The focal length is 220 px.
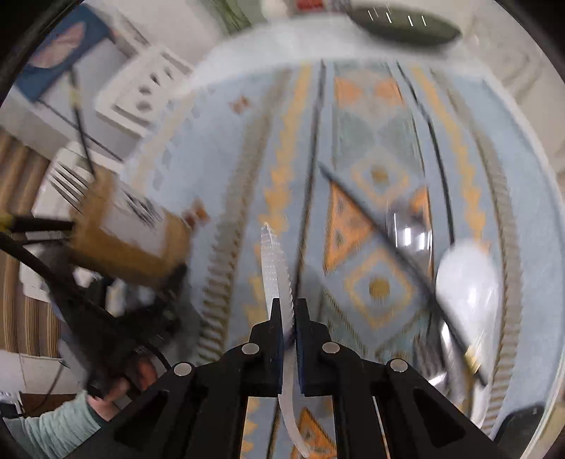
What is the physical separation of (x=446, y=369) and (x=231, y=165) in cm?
28.7

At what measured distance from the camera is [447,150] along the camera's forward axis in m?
0.154

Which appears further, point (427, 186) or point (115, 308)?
point (115, 308)

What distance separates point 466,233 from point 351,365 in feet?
0.508

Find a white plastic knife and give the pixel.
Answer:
(277, 279)

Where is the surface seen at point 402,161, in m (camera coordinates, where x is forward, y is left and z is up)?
(0.167, -0.111, 0.082)

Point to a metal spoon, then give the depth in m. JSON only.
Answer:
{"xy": [410, 230], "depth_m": 0.151}

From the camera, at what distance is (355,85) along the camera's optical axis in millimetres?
224

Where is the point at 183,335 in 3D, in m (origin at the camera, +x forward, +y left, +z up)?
(0.187, 0.099, -0.085)

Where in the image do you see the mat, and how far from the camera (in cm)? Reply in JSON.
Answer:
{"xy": [371, 141], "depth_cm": 18.3}

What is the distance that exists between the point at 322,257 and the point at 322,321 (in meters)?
0.049

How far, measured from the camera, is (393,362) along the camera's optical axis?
66 mm

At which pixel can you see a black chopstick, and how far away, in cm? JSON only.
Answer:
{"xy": [388, 244], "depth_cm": 15.4}

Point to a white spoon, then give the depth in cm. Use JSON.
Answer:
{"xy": [466, 293], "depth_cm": 12.1}

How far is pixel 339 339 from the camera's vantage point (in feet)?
0.480

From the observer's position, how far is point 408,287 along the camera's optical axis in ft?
0.462

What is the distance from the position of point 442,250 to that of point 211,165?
0.258m

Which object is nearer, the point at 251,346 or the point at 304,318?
the point at 251,346

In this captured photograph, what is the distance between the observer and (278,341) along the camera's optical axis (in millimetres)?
86

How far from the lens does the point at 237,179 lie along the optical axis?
0.218m

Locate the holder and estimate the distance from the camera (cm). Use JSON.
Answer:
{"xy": [131, 240], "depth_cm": 14.7}

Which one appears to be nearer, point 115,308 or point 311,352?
point 311,352

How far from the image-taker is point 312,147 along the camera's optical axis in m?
0.201
